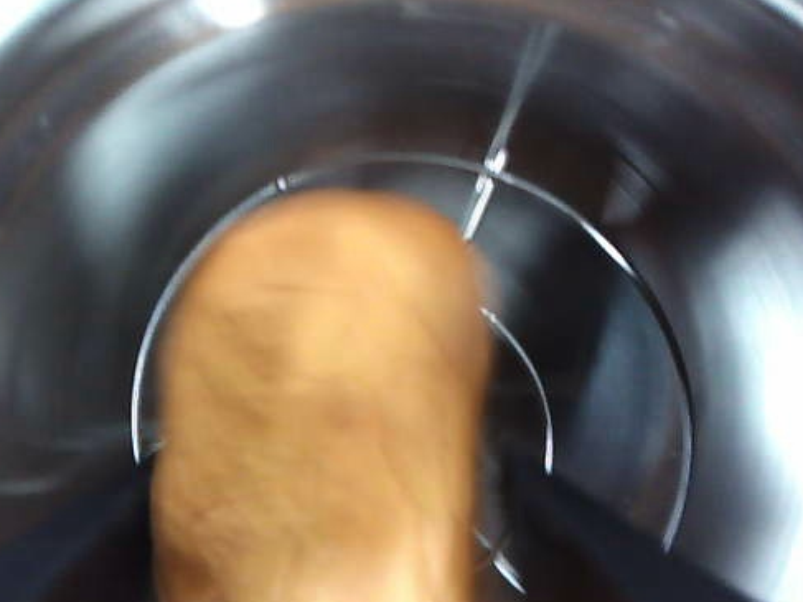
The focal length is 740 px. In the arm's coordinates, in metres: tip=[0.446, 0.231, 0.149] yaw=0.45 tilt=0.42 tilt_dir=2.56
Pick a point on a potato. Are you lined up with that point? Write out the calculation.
Potato: at (312, 446)
Spot straight below the gripper: (335, 473)
Error right in the picture ≈ 0.003 m
Error up in the picture ≈ 0.012 m
Picture right, in the arm's axes = (cos(yaw), sin(yaw)) = (cos(0.45), sin(0.45)) = (0.900, 0.435)
Picture up, in the arm's axes = (-sin(yaw), cos(yaw)) = (-0.435, 0.900)
Move = error right × picture right + error up × picture up = 0.003 × (0.900, 0.435) + 0.012 × (-0.435, 0.900) = (-0.003, 0.012) m
Goal = tip + move = (0.446, 0.231) + (-0.003, 0.012) = (0.443, 0.243) m
Length of the move = √((-0.003)² + 0.012²) = 0.012 m
Lined up (within 0.02 m)? 0.012 < 0.02, so yes
